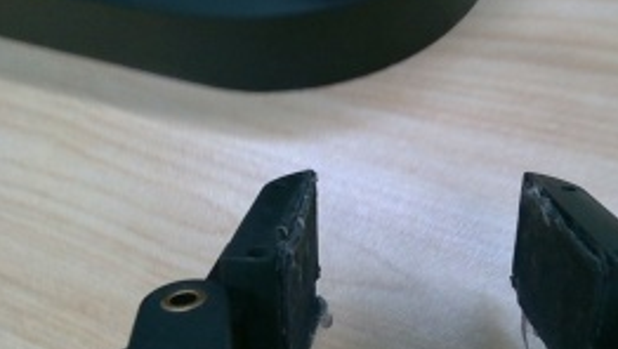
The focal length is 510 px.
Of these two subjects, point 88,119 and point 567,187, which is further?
point 88,119

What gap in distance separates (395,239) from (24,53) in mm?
142

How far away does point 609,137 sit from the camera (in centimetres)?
13.3

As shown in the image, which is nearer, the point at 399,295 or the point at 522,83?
the point at 399,295

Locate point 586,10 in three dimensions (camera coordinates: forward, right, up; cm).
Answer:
(15.9, 9.1, 5.4)

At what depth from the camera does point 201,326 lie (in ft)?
0.210

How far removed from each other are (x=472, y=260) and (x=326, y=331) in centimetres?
3.9

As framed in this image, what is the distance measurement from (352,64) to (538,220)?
83mm

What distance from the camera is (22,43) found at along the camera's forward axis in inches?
7.45

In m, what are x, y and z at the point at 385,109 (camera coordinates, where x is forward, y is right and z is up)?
(0.150, 0.023, 0.019)

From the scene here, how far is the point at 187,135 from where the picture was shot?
0.515ft

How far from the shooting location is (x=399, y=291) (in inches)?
4.75

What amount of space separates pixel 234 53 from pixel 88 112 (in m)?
0.053

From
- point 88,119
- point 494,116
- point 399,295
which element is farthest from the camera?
point 88,119

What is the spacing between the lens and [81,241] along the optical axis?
143 millimetres

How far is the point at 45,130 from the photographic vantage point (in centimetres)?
16.7

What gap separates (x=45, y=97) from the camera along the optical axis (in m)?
0.174

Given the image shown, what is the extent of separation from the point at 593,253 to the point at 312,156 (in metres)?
0.089

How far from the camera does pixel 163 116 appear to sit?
0.162m

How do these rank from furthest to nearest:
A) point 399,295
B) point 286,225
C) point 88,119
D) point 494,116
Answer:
point 88,119 → point 494,116 → point 399,295 → point 286,225

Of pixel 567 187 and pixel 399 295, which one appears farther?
pixel 399 295

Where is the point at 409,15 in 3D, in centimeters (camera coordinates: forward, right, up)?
(14.5, 2.9, 4.5)

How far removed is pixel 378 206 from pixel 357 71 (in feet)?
0.149
